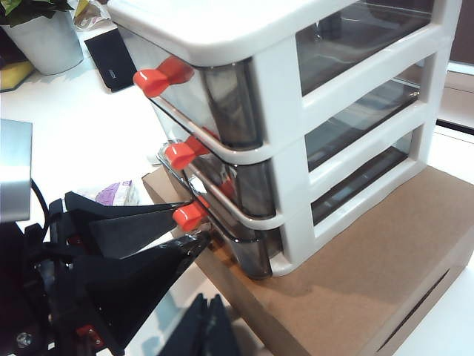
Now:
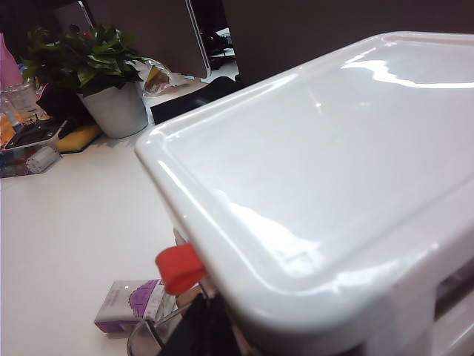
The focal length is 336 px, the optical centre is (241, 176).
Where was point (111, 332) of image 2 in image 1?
hidden
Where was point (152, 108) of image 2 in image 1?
[86, 42]
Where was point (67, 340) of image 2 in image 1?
hidden
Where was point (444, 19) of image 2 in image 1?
out of view
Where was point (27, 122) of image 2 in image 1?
out of view
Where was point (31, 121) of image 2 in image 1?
out of view
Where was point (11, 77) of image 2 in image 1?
out of view
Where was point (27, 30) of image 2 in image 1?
out of view
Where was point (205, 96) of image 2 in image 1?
hidden
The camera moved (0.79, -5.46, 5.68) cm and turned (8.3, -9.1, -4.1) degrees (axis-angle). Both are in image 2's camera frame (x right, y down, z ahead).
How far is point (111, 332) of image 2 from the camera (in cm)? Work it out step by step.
Same point in image 1: hidden, so can't triangulate
Estimated depth ≈ 37.1 cm
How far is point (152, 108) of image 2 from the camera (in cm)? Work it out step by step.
Same point in image 1: (86, 42)
Lens distortion: small
Corrected for the turn = (86, 42) rotated by (-8.3, 9.1, 4.1) degrees = (159, 94)
Disparity in y = 94 − 108 = -14 px
Pixels from centre = 94 − 176 = -82 px
Depth = (focal length × move down − pixels from centre × move ahead) ÷ disparity = (336 × (-5.46) − (-82) × 5.68) ÷ (-14) = (-1834.56 − (-465.76)) ÷ (-14) = -1368.8 ÷ (-14) = 97.8 cm
